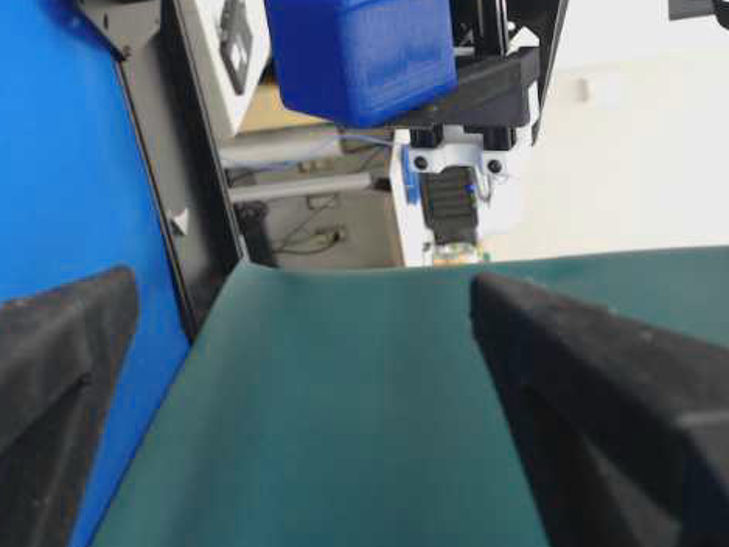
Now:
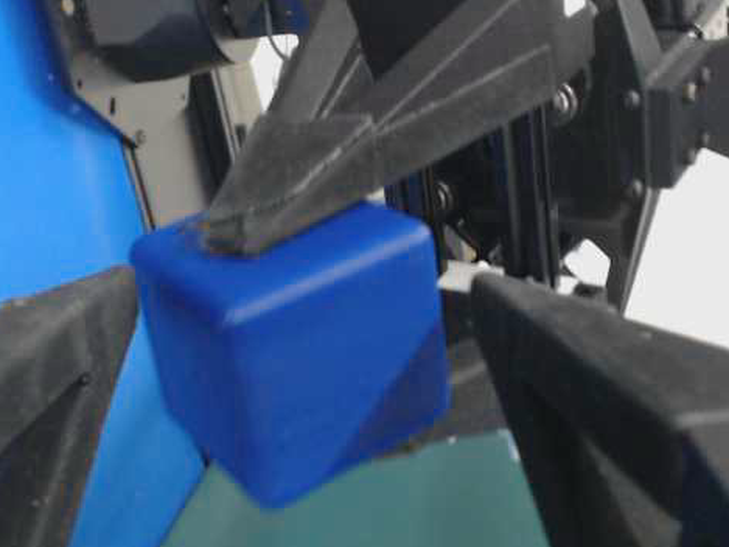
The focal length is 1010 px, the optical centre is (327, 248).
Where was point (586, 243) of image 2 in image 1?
[524, 29]
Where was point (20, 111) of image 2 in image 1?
[35, 21]
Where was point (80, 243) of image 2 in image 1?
[84, 139]
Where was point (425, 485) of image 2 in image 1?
[380, 351]
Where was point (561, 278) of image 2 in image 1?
[510, 48]
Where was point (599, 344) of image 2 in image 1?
on the gripper
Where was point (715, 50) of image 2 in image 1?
out of view
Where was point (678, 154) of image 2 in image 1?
out of view
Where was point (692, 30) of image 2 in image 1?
out of view
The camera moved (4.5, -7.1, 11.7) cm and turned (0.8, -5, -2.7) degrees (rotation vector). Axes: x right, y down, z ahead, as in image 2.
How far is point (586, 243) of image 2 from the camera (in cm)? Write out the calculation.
In image 1: (524, 29)
Lens distortion: small
Corrected for the turn = (524, 29) rotated by (-0.8, 5, 2.7) degrees = (627, 51)
Parallax in y = 51 - 243 = -192 px
Pixels from centre = 51 - 248 = -197 px
Depth = (focal length * move down - pixels from centre * move ahead) / parallax = (1010 * (-7.1) - (-197) * 11.7) / (-192) = (-7171 - (-2304.9)) / (-192) = -4866.1 / (-192) = 25.3 cm
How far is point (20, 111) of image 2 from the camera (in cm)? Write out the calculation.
In image 1: (35, 21)
Lens distortion: small
Corrected for the turn = (35, 21) rotated by (-0.8, 5, 2.7) degrees = (139, 29)
Parallax in x = 139 - 20 = 119 px
Pixels from centre = 139 - 327 = -188 px
Depth = (focal length * move right - pixels from centre * move ahead) / parallax = (1010 * 4.5 - (-188) * 11.7) / 119 = (4545 - (-2199.6)) / 119 = 6744.6 / 119 = 56.7 cm
